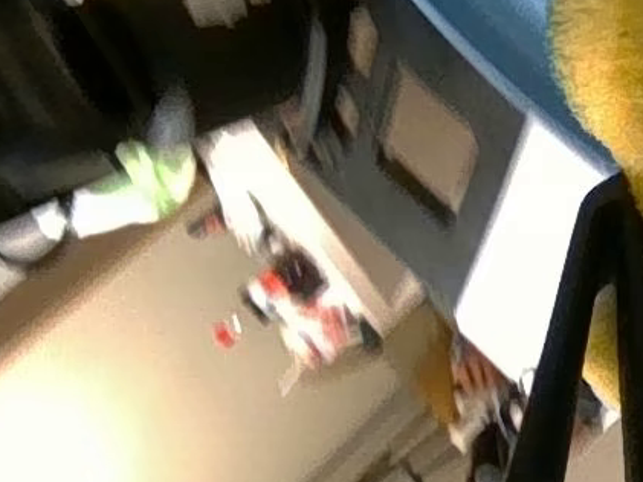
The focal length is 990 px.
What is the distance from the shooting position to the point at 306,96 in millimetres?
472

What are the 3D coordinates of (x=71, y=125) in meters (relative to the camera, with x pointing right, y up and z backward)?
(-0.088, 0.042, -0.398)

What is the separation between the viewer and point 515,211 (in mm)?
408

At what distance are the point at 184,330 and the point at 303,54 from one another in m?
3.553

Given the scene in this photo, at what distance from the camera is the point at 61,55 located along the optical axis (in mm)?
407

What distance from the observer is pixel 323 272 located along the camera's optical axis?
1.759 m

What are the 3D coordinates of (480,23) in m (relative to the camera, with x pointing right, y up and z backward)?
(0.036, 0.049, -0.221)

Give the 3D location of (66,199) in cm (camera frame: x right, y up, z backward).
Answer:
(-9.4, 1.6, -41.7)

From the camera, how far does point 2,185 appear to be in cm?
38.9

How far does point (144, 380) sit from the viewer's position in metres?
3.983

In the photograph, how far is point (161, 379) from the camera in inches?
158.03

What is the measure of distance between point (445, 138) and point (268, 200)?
120.2 centimetres

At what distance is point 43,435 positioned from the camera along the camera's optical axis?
3.906m

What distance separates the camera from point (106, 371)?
12.710 ft
